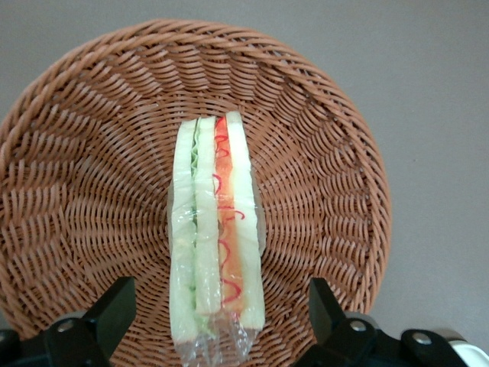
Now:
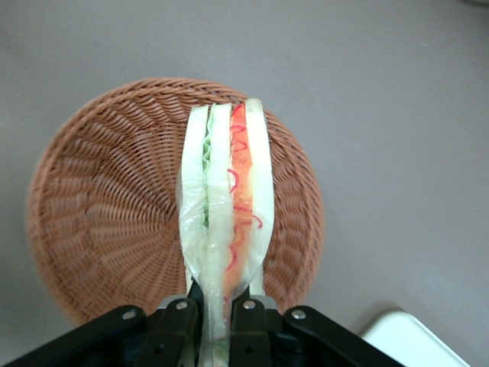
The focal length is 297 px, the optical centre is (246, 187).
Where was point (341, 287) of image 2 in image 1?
[389, 307]
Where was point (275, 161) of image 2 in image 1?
[325, 147]
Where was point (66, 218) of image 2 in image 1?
[35, 217]
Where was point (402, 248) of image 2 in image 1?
[462, 260]
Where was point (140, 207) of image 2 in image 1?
[141, 204]
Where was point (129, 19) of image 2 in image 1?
out of view
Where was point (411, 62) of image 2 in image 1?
out of view
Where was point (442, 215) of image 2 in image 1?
out of view
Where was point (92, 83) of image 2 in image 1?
[76, 34]
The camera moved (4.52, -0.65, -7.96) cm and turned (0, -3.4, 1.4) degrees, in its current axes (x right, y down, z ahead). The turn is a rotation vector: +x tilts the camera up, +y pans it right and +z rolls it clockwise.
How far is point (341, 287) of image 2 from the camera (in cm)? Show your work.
Match in image 1: (389, 307)
Lens distortion: small
With the camera's turn undone = (389, 307) rotated by (0, 3.4, -1.4) degrees = (414, 307)
Parallax in x = 414 − 341 = 73 px
Pixels from centre = 414 − 246 = 168 px
Depth = (focal length × move right − pixels from centre × move ahead) / parallax = (297 × 4.52 − 168 × (-7.96)) / 73 = (1342.44 − (-1337.28)) / 73 = 2679.72 / 73 = 36.7 cm
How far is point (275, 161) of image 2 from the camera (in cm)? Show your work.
Match in image 1: (325, 147)
Lens distortion: small
With the camera's turn undone = (325, 147) rotated by (0, 3.4, -1.4) degrees = (343, 144)
Parallax in x = 343 − 275 = 68 px
Pixels from centre = 343 − 246 = 97 px
Depth = (focal length × move right − pixels from centre × move ahead) / parallax = (297 × 4.52 − 97 × (-7.96)) / 68 = (1342.44 − (-772.12)) / 68 = 2114.56 / 68 = 31.1 cm
